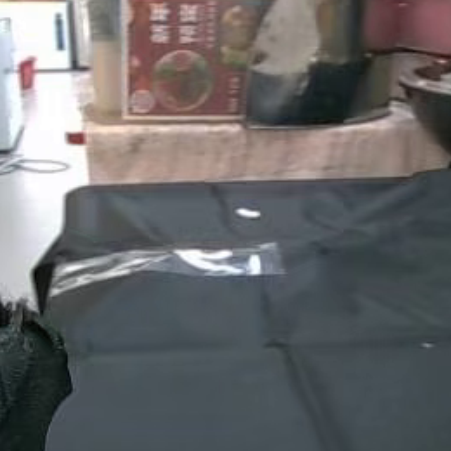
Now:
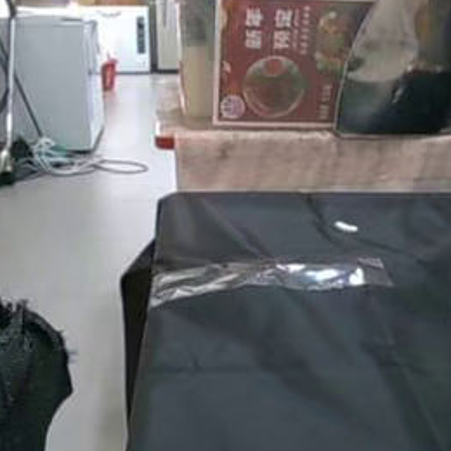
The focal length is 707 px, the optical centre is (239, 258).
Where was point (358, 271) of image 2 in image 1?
[254, 255]
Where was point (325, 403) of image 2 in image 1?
[213, 377]
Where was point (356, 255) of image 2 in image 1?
[254, 240]
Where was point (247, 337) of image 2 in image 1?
[143, 320]
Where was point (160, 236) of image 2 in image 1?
[65, 228]
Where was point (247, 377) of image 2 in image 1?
[141, 357]
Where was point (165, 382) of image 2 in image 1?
hidden
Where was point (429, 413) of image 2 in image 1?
[310, 381]
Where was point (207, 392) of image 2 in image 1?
[101, 373]
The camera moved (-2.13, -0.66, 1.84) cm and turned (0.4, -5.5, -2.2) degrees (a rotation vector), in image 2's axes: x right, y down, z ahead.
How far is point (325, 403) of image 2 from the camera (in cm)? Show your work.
Match in image 1: (213, 377)
Lens distortion: small
Corrected for the turn = (213, 377) rotated by (-0.4, 5.5, 2.2) degrees = (276, 382)
Disparity in x = 276 - 325 = -49 px
Pixels from centre = 276 - 239 = 37 px
Depth = (focal length * move right - pixels from centre * move ahead) / disparity = (707 * (-2.13) - 37 * 1.84) / (-49) = (-1505.91 - 68.08) / (-49) = -1573.99 / (-49) = 32.1 cm
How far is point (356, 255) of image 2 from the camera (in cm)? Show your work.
Match in image 1: (254, 240)
Lens distortion: small
Corrected for the turn = (254, 240) rotated by (-0.4, 5.5, 2.2) degrees = (323, 247)
Disparity in x = 323 - 356 = -33 px
Pixels from centre = 323 - 239 = 84 px
Depth = (focal length * move right - pixels from centre * move ahead) / disparity = (707 * (-2.13) - 84 * 1.84) / (-33) = (-1505.91 - 154.56) / (-33) = -1660.47 / (-33) = 50.3 cm
